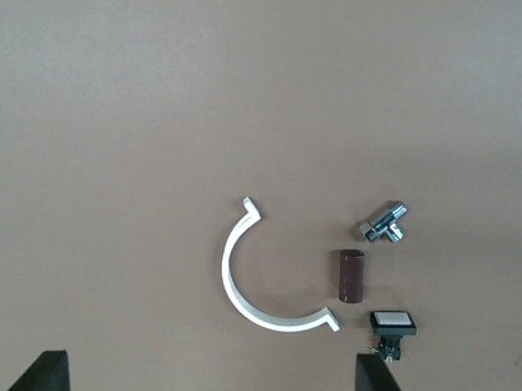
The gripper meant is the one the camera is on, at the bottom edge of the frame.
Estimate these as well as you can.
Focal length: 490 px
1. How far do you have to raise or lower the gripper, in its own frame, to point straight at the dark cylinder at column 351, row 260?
Down: 5.0 centimeters
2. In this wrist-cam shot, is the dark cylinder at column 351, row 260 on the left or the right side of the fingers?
Right
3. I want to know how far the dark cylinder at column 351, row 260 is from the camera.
Roughly 58.4 centimeters
